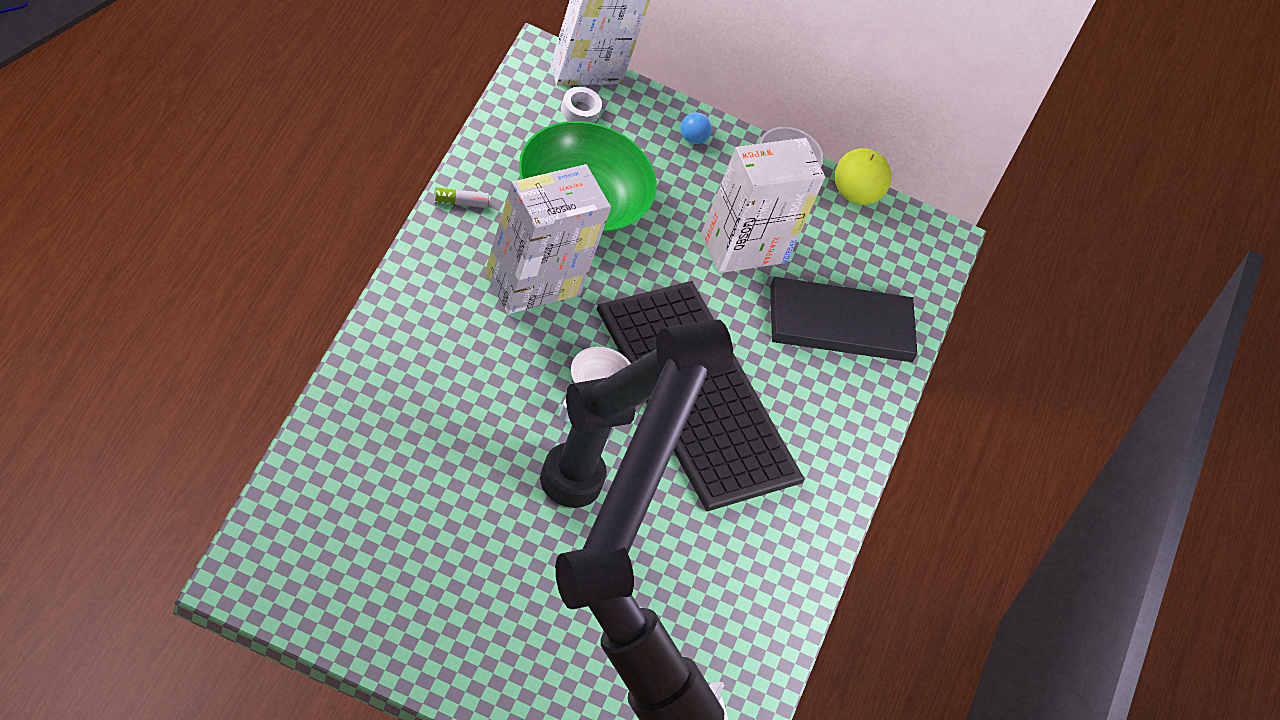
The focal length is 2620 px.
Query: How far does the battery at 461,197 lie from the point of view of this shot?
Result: 3.18 m
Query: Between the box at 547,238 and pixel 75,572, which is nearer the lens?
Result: The box at 547,238
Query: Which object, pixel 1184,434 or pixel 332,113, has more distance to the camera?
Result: Pixel 332,113
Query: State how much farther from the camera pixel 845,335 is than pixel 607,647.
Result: 0.65 m
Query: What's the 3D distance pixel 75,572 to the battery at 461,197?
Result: 0.89 m
